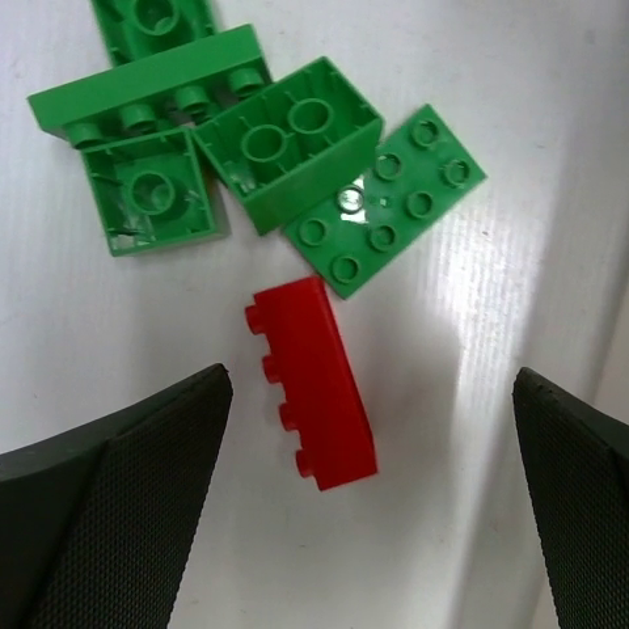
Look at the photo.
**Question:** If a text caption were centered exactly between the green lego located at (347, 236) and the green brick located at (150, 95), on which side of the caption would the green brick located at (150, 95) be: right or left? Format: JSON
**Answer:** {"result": "left"}

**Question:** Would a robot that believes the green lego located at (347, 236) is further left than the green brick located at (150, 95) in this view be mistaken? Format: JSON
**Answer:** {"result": "yes"}

